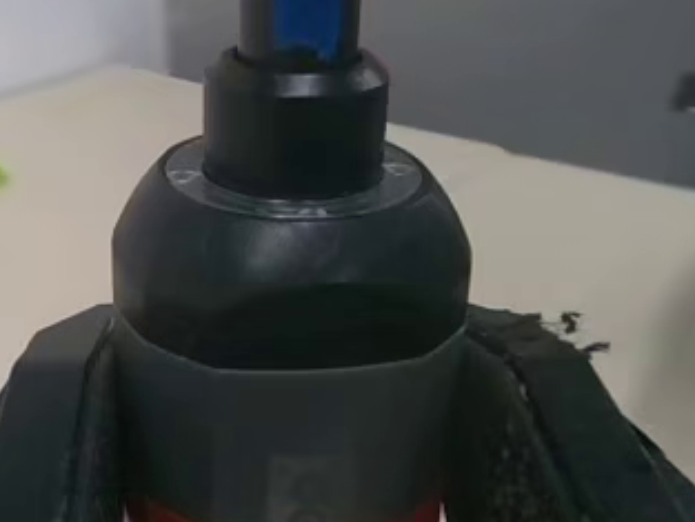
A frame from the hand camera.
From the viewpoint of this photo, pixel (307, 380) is 7.3 centimeters away.
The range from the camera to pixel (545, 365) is 8.0 centimeters.
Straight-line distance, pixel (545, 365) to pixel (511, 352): 0.3 centimeters.
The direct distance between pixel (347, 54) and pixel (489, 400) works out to 3.3 centimeters.
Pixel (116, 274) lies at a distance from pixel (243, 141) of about 1.8 centimeters.
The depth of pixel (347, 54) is 7.3 centimeters.
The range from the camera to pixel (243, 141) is 7.4 centimeters.
